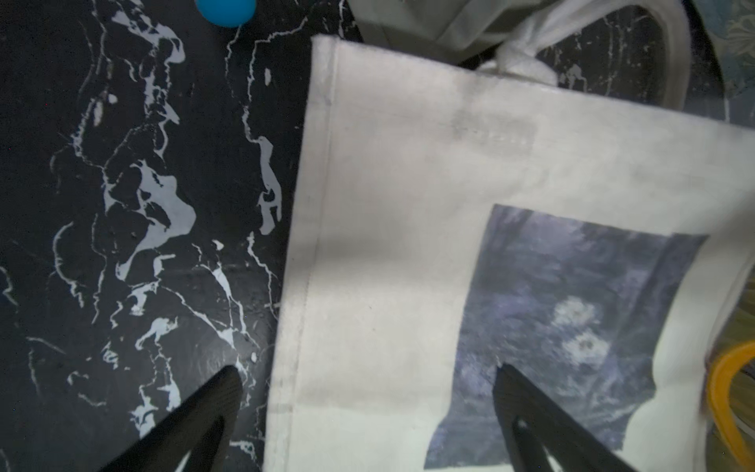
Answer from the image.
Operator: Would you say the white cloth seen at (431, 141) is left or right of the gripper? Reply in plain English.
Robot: The side of the gripper that the white cloth seen at (431, 141) is on is the right.
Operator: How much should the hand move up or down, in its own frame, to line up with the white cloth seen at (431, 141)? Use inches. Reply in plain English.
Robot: In the tool frame, the up-or-down offset from the tool line to the white cloth seen at (431, 141) is 2.6 inches up.
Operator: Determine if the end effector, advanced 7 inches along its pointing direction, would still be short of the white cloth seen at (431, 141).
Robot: Nope
